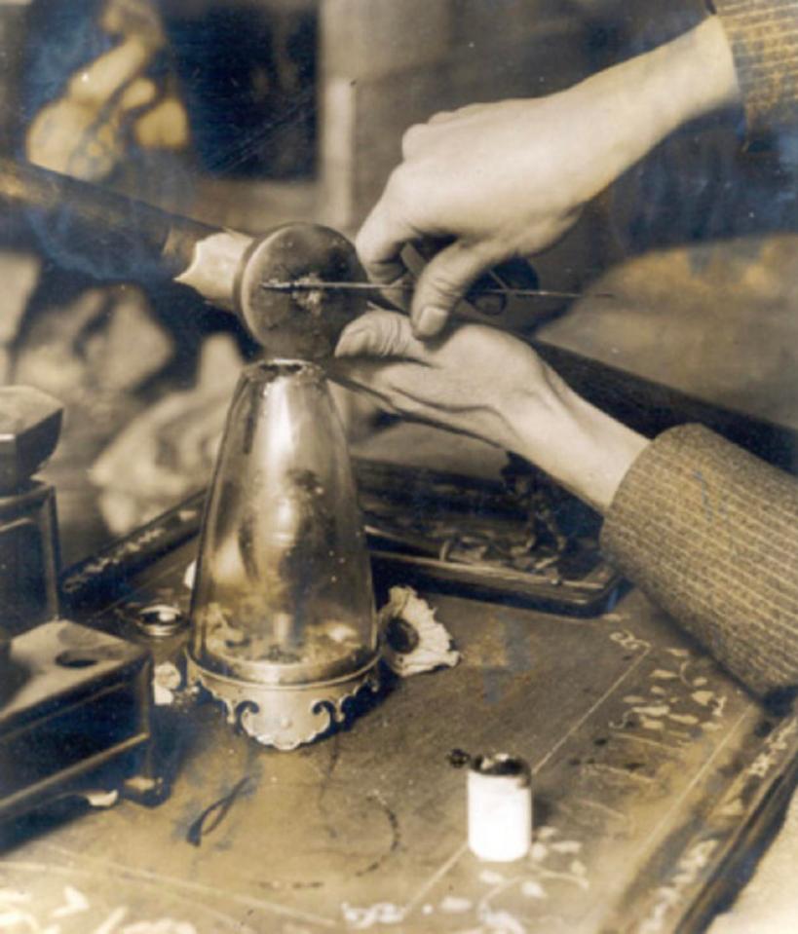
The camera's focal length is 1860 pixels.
1. What is the length of the metal needle near (409, 287) at its widest or tallest, whichever is longer (inches)? No need to be exact.
6
2. Looking at the picture, what's the actual width of the white cylindrical jar near (499, 807) (inches)? No need to be exact.
1
3. the glass lamp near (282, 562) how wide
In inches, please. No need to be exact.
3
4. Depth to the white cylindrical jar near (499, 807), please. In inches, please. No need to be exact.
28
5. What's the physical length of the glass lamp near (282, 562) (inches)? No need to be exact.
7
6. what's the real distance the metal needle near (409, 287) to the white cylindrical jar near (499, 807)
In inches, please. No need to be exact.
11
